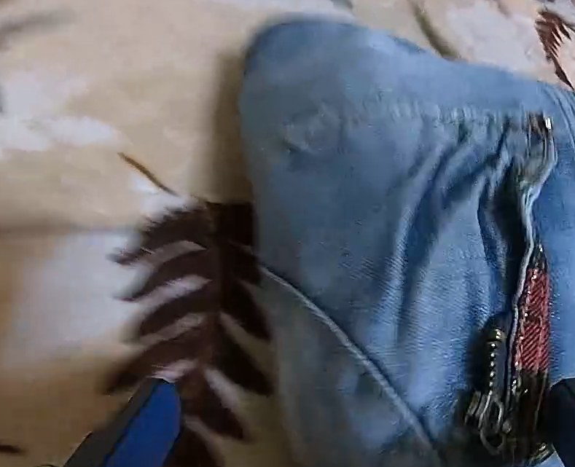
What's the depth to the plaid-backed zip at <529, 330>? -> 9.9 cm
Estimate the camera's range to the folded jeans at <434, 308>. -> 10.1 cm
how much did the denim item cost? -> Can't tell what it cost from the photo.
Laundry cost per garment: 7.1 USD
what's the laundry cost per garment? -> It's 7.1 USD per garment.
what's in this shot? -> A blue denim garment with a zip and some red plaid showing, lying on a cream cloth with a dark brown leaf print.
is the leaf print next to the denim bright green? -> No, it's dark brown.
